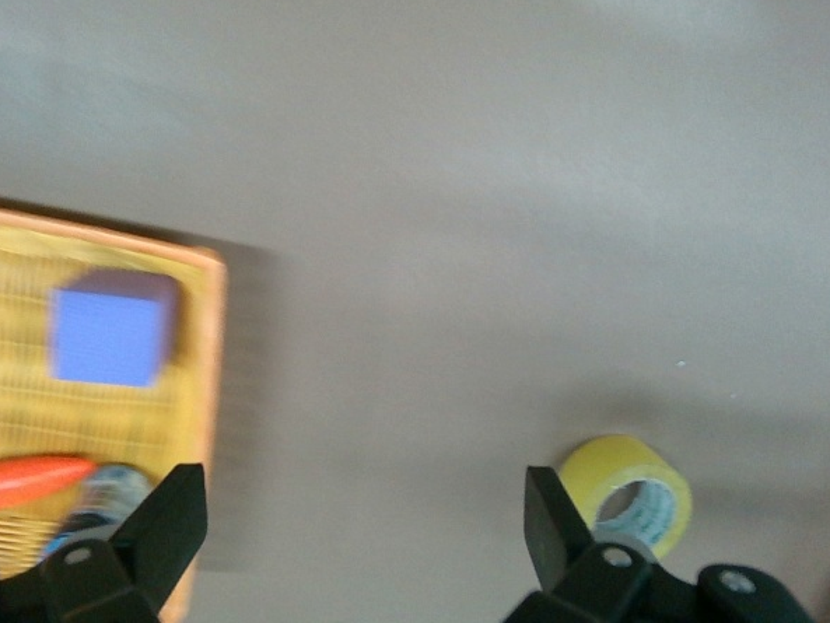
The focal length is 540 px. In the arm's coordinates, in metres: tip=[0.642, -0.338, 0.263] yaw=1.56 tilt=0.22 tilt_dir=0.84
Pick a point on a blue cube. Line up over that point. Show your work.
Blue cube: at (112, 333)
Going straight down, the gripper lands at: (329, 296)
Error right in the image ≈ -0.138 m
Error up in the image ≈ 0.001 m
Image right, in the arm's axes = (cos(yaw), sin(yaw)) = (cos(1.56), sin(1.56)) = (0.011, 1.000)
Image up, in the arm's axes = (-sin(yaw), cos(yaw)) = (-1.000, 0.011)
Move = error right · image right + error up · image up = -0.138 · (0.011, 1.000) + 0.001 · (-1.000, 0.011) = (-0.003, -0.138) m
New position = tip + move = (0.642, -0.338) + (-0.003, -0.138) = (0.639, -0.476) m
Length of the move = √((-0.003)² + (-0.138)²) = 0.138 m
Already lined up (within 0.02 m)? 0.138 ≥ 0.02, so no
